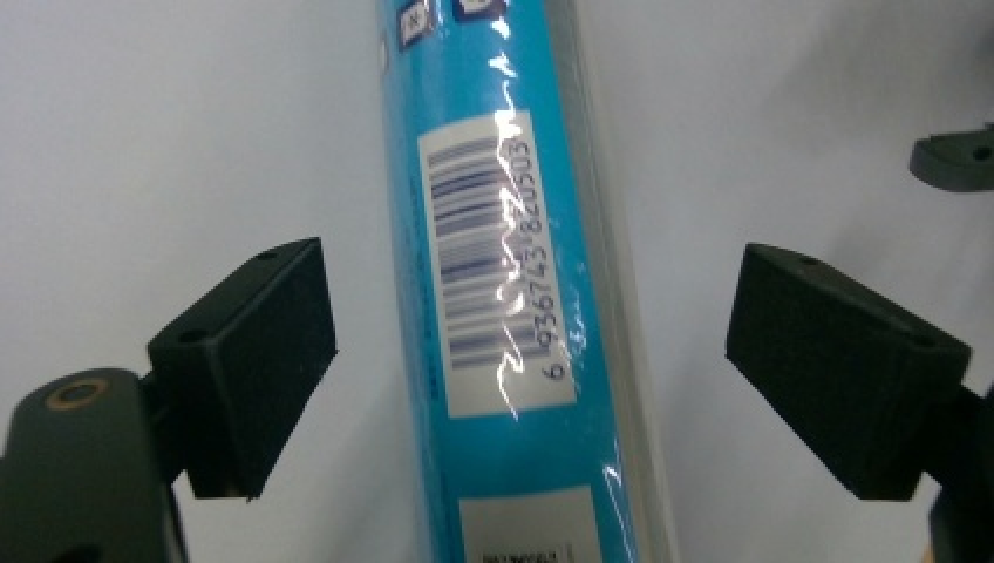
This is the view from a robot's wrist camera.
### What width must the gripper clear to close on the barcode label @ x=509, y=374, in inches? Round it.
Around 1 inch

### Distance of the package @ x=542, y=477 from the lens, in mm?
Around 94 millimeters

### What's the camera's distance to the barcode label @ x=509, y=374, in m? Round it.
Around 0.10 meters

